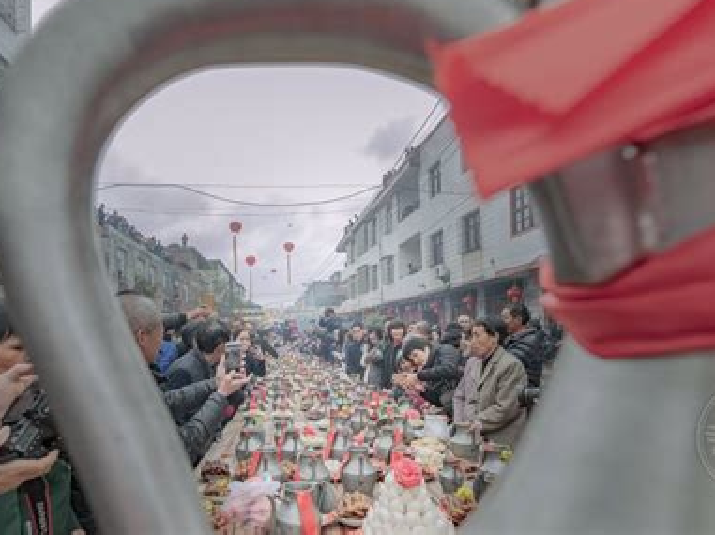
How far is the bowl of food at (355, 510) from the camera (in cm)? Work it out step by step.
Endpoints: (359, 491), (345, 527)
Actual span ≈ 7.0 cm
Span in pixels = sqrt((359 - 345)^2 + (527 - 491)^2) = 39 px
Focal length ≈ 680 px
Depth = focal length * actual span / span in pixels = 680 * 7.0 / 39 = 122.1 cm
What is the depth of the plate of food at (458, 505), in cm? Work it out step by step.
Endpoints: (444, 493), (458, 526)
Actual span ≈ 6.7 cm
Span in pixels = sqrt((458 - 444)^2 + (526 - 493)^2) = 36 px
Depth = focal length * actual span / span in pixels = 680 * 6.7 / 36 = 126.6 cm
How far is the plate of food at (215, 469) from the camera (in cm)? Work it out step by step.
Endpoints: (200, 470), (230, 467)
Actual span ≈ 7.9 cm
Span in pixels = sqrt((230 - 200)^2 + (470 - 467)^2) = 30 px
Depth = focal length * actual span / span in pixels = 680 * 7.9 / 30 = 179.1 cm
